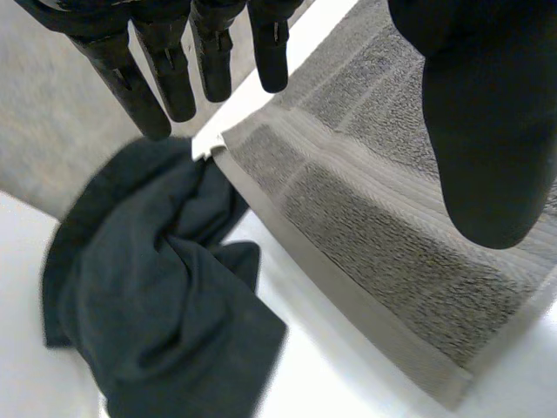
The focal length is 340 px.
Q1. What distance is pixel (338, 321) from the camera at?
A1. 21 centimetres

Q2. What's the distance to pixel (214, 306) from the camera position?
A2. 25 centimetres

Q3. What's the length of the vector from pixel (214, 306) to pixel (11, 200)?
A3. 46 centimetres

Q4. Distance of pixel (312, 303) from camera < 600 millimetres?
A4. Yep

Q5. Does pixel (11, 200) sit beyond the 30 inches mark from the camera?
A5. Nope

